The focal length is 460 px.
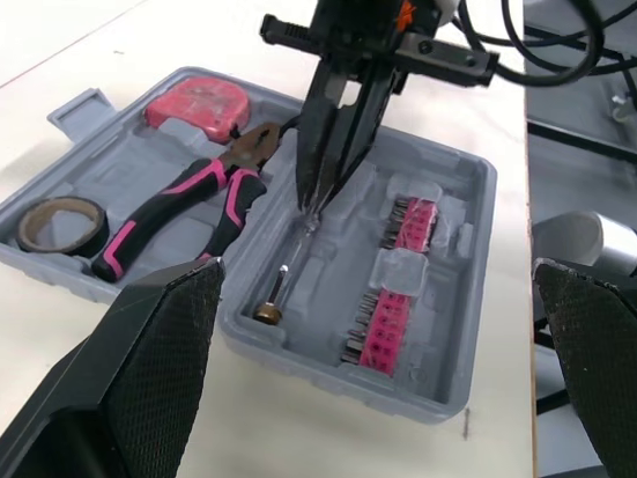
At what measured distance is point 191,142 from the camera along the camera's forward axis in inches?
11.76

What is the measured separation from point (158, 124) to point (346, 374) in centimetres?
21.6

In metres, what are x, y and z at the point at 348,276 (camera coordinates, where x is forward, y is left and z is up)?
(0.246, -0.017, -0.020)

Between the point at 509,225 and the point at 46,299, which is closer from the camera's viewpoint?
the point at 46,299

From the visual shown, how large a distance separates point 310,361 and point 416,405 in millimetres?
48

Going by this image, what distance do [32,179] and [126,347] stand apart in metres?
0.230

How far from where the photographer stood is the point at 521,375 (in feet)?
0.742

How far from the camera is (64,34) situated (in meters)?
0.404

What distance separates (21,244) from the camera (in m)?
0.227

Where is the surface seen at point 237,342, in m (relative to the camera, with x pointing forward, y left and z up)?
(0.200, 0.035, -0.045)

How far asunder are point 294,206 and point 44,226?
131mm

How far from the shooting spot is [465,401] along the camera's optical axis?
192 mm

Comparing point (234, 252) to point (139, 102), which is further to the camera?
point (139, 102)

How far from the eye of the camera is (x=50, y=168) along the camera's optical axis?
0.257 m

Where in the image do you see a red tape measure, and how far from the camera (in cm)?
(197, 107), 32.0 cm

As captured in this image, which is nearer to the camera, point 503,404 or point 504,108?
point 503,404

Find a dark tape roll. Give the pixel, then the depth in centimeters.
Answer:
(61, 225), 24.1 centimeters

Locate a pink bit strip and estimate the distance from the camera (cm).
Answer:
(385,333), 21.5 cm

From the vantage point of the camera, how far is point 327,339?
22.0cm

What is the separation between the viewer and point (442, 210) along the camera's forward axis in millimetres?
292
